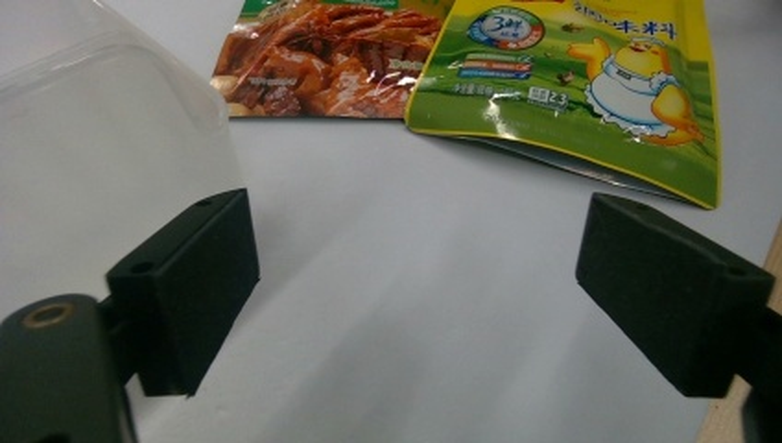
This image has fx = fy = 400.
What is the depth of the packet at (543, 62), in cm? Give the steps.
True span ≈ 14.8 cm
Edges: (441, 35), (714, 107)
Apparent span = √((714 − 441)² + (107 − 35)²) = 282 px
Distance = focal length × true span ÷ apparent span = 400 × 14.8 ÷ 282 = 21.0 cm
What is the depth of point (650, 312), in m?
0.08
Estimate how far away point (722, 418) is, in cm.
13.3
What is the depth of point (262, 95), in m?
0.22
